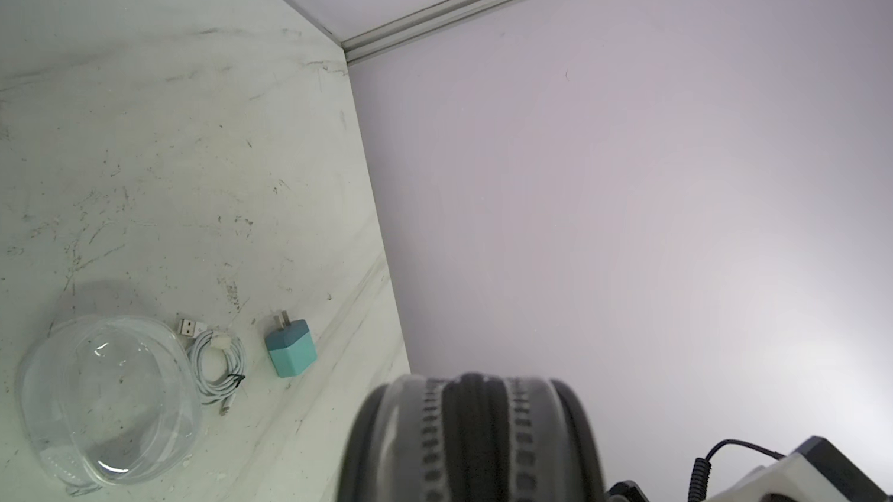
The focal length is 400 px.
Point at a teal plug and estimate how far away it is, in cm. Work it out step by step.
Pixel: (291, 346)
Edge pixels: (280, 318), (301, 372)
Size in pixels = sqrt((301 - 280)^2 + (372 - 318)^2) = 58 px
True size: about 6.1 cm
Distance = focal length * true size / size in pixels = 400 * 6.1 / 58 = 42.1 cm
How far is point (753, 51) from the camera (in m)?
0.642
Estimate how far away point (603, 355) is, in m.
0.733
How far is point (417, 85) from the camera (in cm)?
76.1
